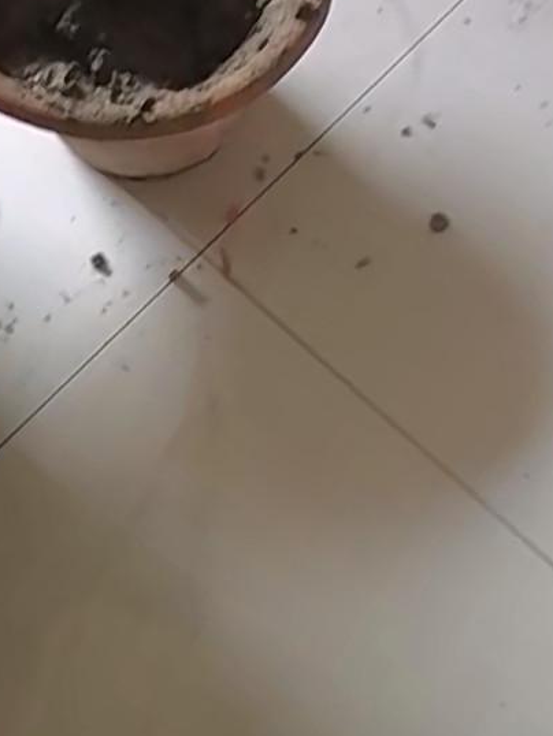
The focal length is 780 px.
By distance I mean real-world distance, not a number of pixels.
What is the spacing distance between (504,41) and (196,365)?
15.42 inches

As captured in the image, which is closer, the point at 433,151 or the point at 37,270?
the point at 37,270

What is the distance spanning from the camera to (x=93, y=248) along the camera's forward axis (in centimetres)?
57.8

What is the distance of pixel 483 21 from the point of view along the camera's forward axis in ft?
2.241

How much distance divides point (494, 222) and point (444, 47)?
164 mm

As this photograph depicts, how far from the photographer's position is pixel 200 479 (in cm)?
56.3

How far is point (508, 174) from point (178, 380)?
31.2cm

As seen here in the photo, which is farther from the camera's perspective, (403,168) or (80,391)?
(403,168)

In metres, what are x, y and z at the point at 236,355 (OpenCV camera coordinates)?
(-0.031, -0.010, 0.577)

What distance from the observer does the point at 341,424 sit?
57.1 centimetres

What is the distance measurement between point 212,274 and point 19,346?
0.504 feet

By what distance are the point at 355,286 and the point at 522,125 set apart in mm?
187

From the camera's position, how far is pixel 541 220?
63.2 centimetres

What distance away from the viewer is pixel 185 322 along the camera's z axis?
576 mm

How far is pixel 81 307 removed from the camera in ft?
1.877

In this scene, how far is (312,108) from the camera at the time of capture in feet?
2.063

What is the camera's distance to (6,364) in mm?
558

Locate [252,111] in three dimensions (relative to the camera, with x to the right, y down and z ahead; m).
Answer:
(-0.020, -0.203, 0.606)

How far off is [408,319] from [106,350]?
25.7 centimetres

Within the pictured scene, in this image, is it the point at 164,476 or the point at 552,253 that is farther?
the point at 552,253

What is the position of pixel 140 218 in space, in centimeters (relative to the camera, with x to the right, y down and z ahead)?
(-10.5, -11.6, 58.9)
